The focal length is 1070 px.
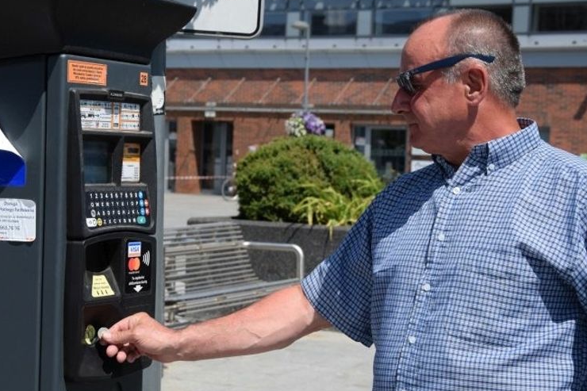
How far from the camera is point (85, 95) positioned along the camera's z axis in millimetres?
3092

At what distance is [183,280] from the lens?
932 centimetres

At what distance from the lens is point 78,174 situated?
305cm

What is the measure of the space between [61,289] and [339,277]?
31.9 inches

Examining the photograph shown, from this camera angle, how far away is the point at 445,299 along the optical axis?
8.12ft

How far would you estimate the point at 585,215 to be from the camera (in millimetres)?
2368

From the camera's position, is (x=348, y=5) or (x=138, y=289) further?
(x=348, y=5)

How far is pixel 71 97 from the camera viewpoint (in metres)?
3.06

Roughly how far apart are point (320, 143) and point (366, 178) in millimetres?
658

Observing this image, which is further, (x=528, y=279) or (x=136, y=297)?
(x=136, y=297)

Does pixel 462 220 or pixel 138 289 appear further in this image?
pixel 138 289

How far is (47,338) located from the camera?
3.08m

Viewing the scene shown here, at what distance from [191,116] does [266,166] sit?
27.7m

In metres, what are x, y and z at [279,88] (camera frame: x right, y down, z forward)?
(-0.50, -3.83, 38.20)

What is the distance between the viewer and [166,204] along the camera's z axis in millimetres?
30349

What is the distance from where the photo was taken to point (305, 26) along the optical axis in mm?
34660

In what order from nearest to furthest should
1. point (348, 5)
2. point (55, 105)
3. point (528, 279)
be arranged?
1. point (528, 279)
2. point (55, 105)
3. point (348, 5)

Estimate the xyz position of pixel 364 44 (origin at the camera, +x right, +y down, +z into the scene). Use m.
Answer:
(2.52, -5.38, 38.08)

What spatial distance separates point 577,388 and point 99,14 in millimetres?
1699

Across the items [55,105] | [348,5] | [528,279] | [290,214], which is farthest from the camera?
[348,5]

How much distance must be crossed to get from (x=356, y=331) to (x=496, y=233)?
0.63 metres

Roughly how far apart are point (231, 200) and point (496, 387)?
31779mm

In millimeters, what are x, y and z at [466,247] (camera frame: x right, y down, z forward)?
(399, 120, 2482)
